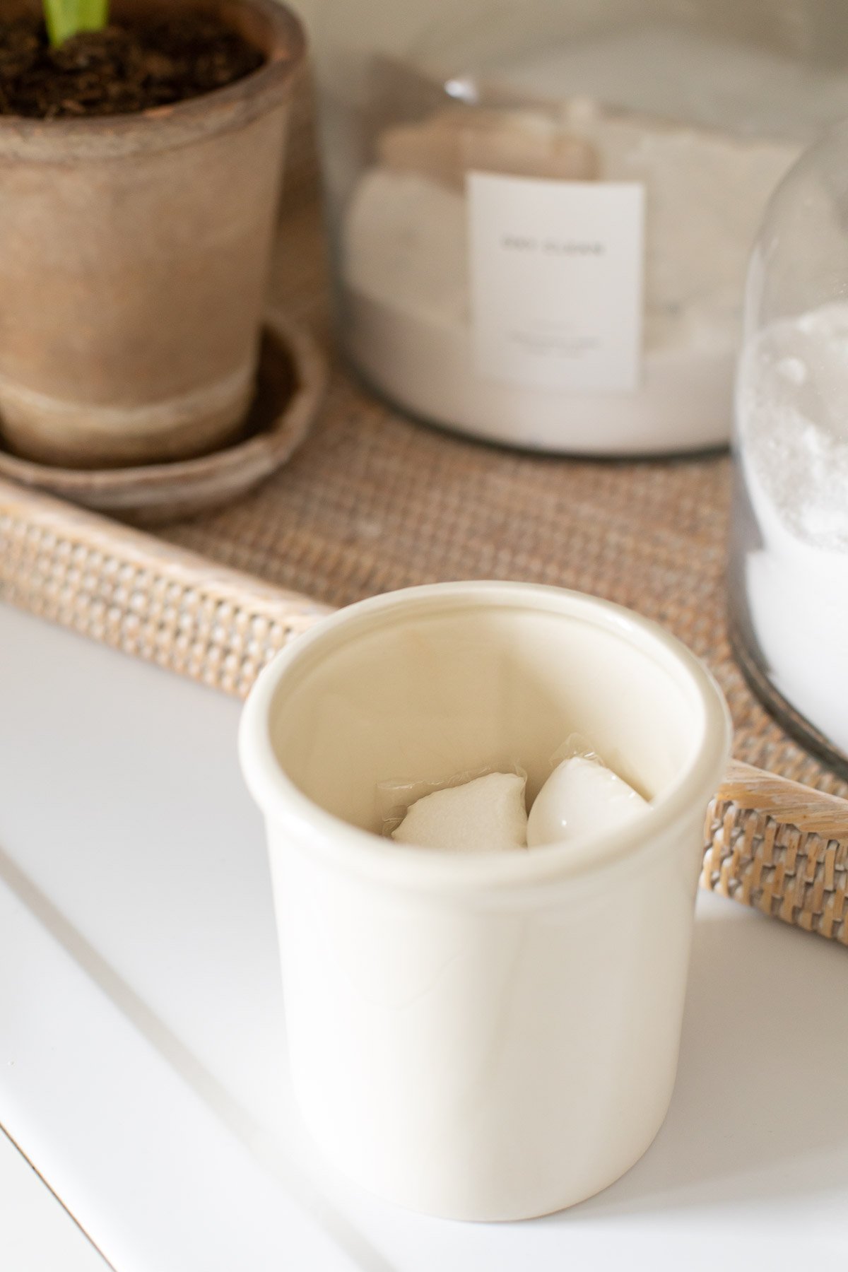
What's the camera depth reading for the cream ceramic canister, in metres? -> 0.495
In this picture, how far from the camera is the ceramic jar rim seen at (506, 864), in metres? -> 0.480
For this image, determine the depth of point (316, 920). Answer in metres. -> 0.514
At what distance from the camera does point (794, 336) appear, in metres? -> 0.670
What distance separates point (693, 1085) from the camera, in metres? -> 0.593
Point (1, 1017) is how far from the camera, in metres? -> 0.612
